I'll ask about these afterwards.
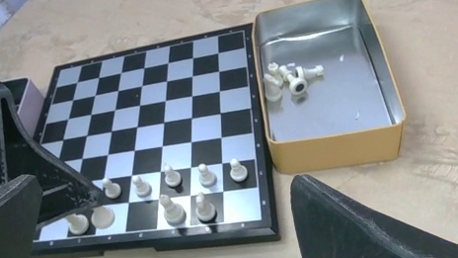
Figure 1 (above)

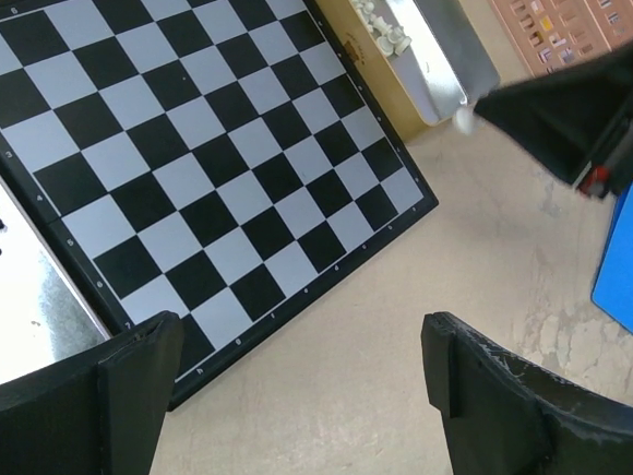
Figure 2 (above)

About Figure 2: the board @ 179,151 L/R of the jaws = Left
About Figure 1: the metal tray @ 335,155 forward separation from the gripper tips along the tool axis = 144mm
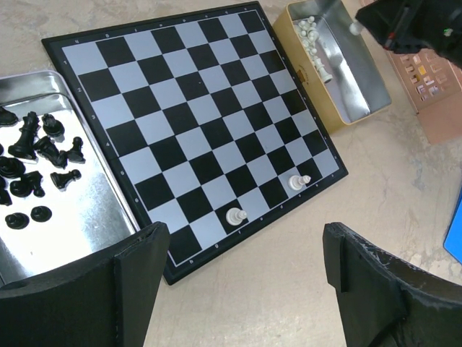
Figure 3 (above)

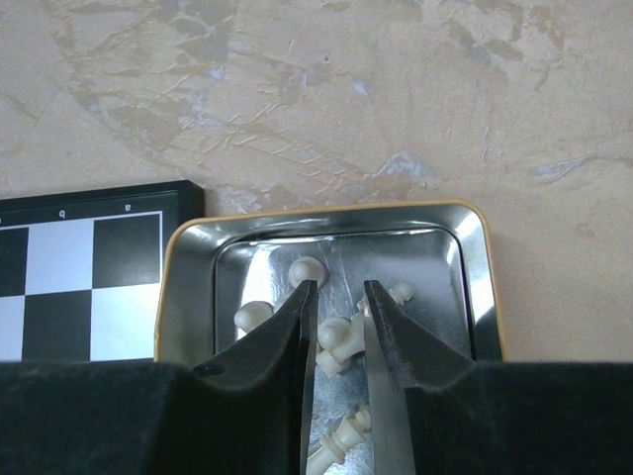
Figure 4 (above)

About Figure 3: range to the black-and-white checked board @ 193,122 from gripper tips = 244mm
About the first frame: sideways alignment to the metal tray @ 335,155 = Right by 148mm
